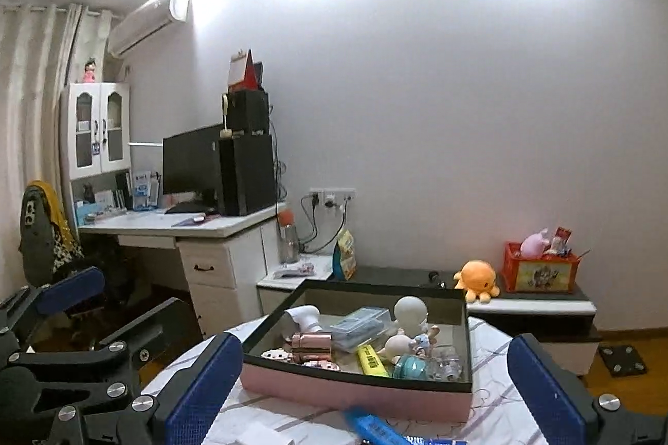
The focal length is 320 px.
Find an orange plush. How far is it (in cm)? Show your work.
Pixel: (477, 280)
Endpoints: (463, 265), (492, 299)
Span in the image = √((492 − 463)² + (299 − 265)²) = 45 px
Actual span ≈ 18.2 cm
Depth = focal length × actual span ÷ span in the image = 320 × 18.2 ÷ 45 = 129.4 cm
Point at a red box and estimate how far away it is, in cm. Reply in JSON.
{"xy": [541, 269], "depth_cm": 121.0}
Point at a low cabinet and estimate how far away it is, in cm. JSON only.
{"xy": [533, 304], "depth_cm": 113.7}
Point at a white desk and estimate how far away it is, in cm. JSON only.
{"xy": [198, 228], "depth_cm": 115.9}
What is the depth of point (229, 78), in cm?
125.4
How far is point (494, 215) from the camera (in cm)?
140.5
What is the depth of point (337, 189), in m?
1.547
